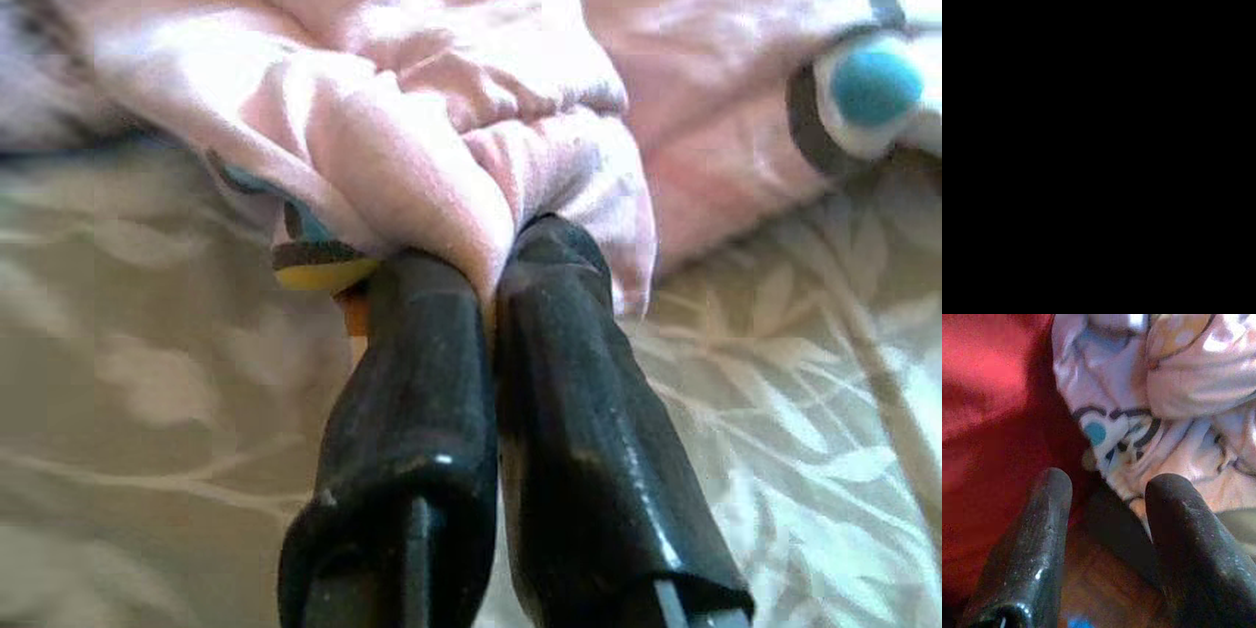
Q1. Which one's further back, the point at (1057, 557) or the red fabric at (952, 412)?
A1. The red fabric at (952, 412)

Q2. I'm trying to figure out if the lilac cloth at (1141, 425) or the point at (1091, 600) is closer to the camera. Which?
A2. The lilac cloth at (1141, 425)

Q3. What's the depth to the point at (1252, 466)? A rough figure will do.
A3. 0.25 m

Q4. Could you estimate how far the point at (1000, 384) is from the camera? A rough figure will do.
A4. 0.22 m

